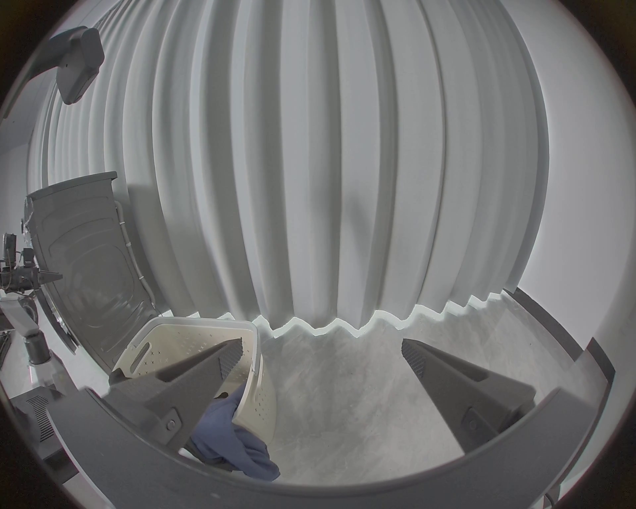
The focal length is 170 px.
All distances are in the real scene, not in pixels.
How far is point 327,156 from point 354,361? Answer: 79.8 centimetres
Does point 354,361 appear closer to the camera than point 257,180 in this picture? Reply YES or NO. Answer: NO
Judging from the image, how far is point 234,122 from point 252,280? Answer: 66.0 centimetres
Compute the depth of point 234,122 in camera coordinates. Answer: 49.1 centimetres
